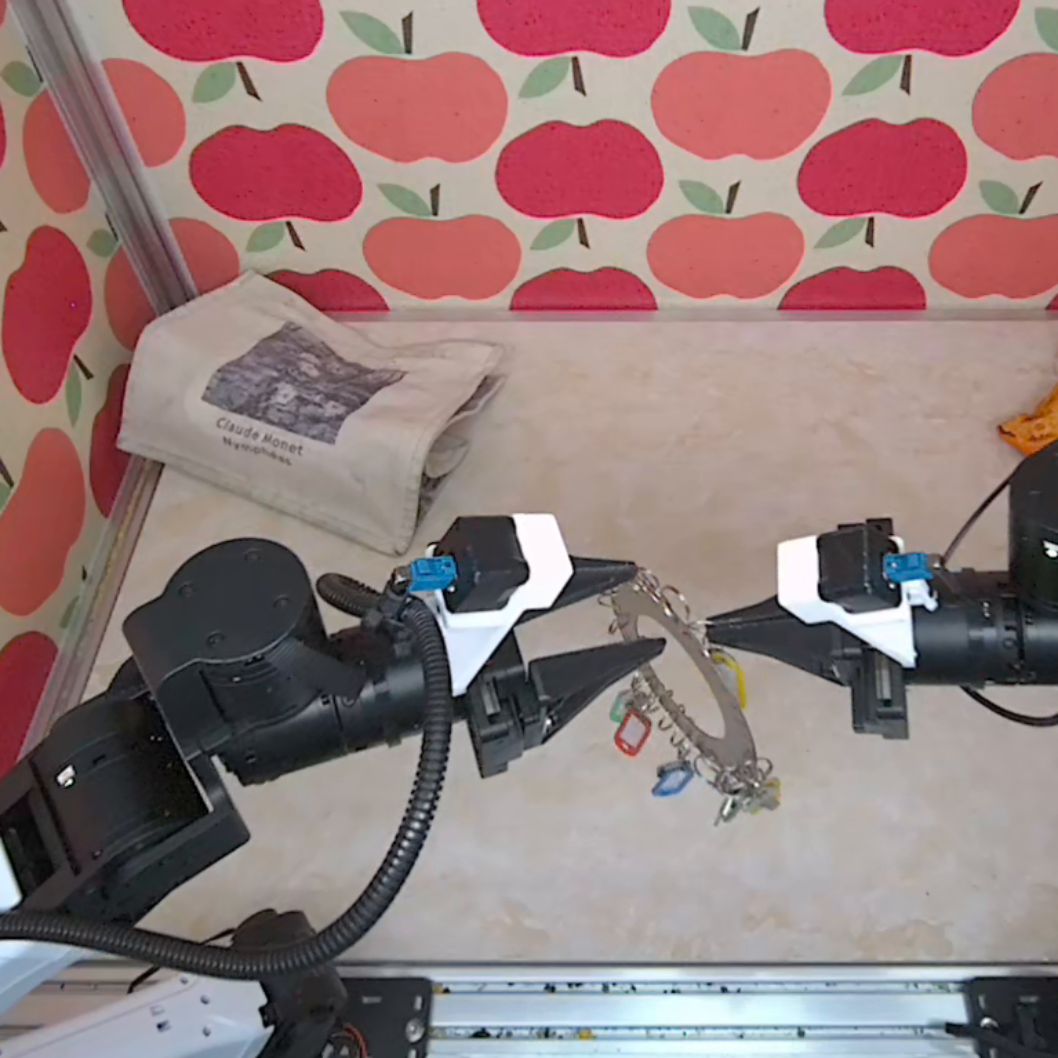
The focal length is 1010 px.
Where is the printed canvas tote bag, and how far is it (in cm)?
(257, 392), 106.1 cm
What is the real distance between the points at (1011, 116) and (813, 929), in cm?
82.6
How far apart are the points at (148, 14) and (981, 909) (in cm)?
110.3
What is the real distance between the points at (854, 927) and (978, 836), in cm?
13.3
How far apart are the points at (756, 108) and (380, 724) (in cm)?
81.5
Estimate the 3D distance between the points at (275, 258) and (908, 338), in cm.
76.5
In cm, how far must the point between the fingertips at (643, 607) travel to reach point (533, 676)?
8.3
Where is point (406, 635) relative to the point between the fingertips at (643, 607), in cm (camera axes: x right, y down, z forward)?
-11.1, 0.3, -4.9
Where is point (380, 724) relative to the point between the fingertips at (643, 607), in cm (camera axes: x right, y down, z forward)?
-12.0, 4.1, -6.1
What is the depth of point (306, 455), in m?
1.028
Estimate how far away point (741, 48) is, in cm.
102.8
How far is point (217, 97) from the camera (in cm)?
105.8
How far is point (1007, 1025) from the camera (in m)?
0.744
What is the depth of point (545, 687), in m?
0.453
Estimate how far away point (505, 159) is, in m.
1.114
